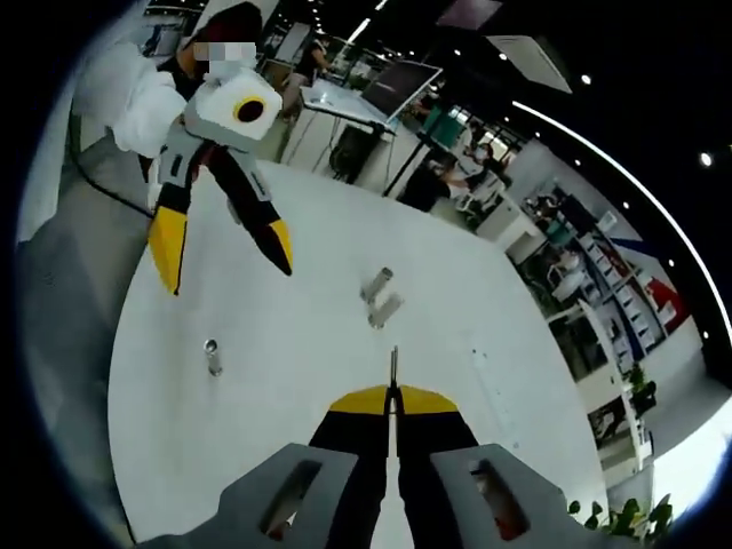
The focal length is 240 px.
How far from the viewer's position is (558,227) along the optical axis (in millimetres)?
3062

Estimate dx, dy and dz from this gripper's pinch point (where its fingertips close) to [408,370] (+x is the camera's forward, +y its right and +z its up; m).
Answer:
(0.215, 0.037, -0.071)

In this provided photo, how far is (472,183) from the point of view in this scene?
7.665 feet

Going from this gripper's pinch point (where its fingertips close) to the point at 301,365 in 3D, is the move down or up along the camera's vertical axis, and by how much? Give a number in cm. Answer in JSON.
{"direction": "down", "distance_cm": 3.9}

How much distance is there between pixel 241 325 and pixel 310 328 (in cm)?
9.0

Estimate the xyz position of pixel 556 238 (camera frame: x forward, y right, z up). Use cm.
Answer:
(317.9, 287.4, 68.0)

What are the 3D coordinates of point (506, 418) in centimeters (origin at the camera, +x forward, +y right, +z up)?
(36.9, 24.3, -26.8)

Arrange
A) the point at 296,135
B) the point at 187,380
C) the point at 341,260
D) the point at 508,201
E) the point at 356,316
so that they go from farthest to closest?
the point at 508,201
the point at 296,135
the point at 341,260
the point at 356,316
the point at 187,380

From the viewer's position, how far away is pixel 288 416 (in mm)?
215

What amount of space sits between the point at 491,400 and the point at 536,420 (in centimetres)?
18.9

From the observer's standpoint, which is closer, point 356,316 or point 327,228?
point 356,316

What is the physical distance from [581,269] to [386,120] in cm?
436.9

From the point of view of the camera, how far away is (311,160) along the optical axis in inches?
75.40

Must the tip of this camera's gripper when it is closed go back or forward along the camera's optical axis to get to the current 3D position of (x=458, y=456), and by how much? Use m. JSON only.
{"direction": "back", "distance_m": 0.074}

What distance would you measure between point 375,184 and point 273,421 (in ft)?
7.365

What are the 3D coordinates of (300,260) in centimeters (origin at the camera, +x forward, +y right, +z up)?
(36.7, -12.7, 3.1)

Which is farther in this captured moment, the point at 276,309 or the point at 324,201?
the point at 324,201

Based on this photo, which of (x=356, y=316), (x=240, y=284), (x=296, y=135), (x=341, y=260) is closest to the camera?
(x=240, y=284)

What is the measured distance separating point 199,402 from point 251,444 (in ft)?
0.220

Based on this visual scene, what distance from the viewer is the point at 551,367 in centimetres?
60.3

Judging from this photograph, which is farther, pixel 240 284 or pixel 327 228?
pixel 327 228

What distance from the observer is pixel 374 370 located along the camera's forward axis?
31.2cm

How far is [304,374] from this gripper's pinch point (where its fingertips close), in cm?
16.9

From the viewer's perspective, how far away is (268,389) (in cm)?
22.3

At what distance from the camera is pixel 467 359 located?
1.376 feet

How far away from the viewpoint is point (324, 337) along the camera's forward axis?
0.304 metres

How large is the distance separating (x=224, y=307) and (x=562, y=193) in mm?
5943
